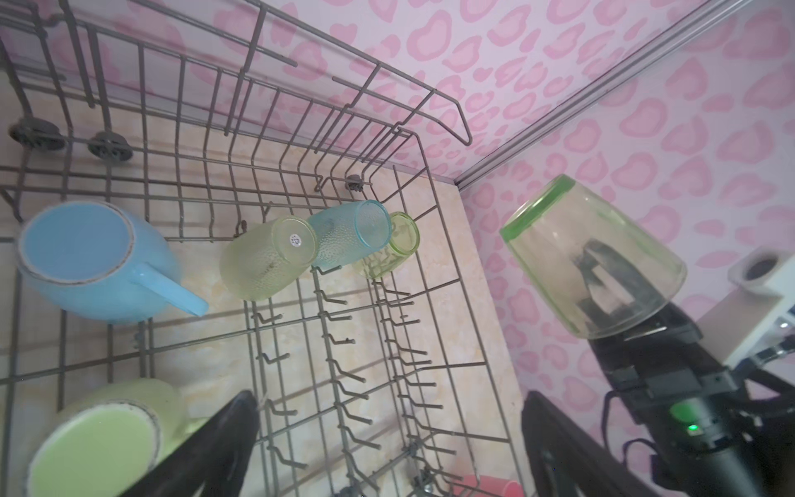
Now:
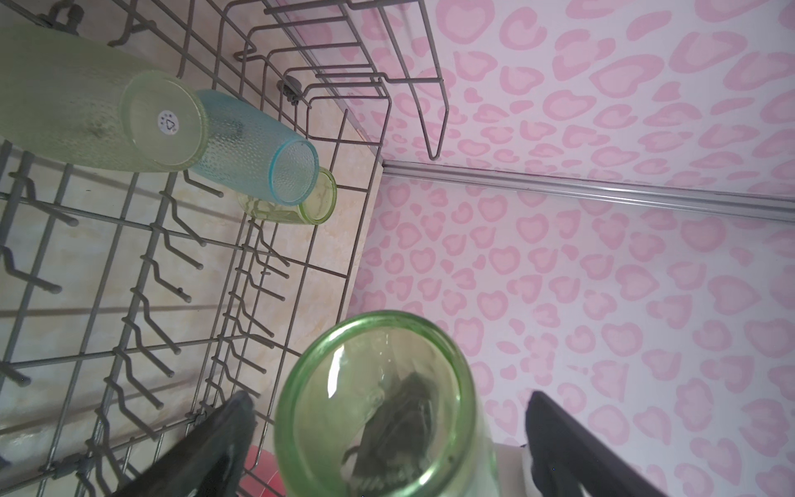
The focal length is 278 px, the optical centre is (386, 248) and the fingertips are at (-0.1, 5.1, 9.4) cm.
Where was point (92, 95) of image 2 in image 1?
[262, 248]
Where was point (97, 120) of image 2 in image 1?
[268, 258]
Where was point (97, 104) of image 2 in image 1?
[265, 251]
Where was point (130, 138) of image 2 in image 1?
[284, 258]
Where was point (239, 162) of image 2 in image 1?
[341, 242]
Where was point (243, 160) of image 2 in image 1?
[342, 240]
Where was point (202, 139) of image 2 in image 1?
[314, 239]
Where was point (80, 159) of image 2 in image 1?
[271, 287]
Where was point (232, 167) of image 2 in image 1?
[340, 248]
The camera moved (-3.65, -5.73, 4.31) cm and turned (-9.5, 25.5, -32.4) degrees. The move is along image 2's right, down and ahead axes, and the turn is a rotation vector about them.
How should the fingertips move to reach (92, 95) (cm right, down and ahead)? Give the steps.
Same point in image 1: (262, 248)
Lens distortion: small, but non-square pixels can throw off triangulation
Depth ≈ 15.1 cm
Right of the camera ≈ -16.1 cm
Down from the camera ≈ -7.8 cm
Offset = (right, down, depth) - fingertips = (-16.1, -7.8, 15.1) - (-0.1, 5.1, 9.4) = (-16.0, -12.9, 5.7) cm
Between the fingers? no
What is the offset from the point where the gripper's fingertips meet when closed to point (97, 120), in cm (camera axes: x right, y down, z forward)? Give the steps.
Same point in image 1: (268, 258)
Lens distortion: small, but non-square pixels can throw off triangulation
Depth ≈ 15.4 cm
Right of the camera ≈ -16.1 cm
Down from the camera ≈ -6.7 cm
Offset = (right, down, depth) - fingertips = (-16.1, -6.7, 15.4) - (-0.1, 5.1, 9.4) = (-16.0, -11.8, 6.0) cm
Between the fingers? no
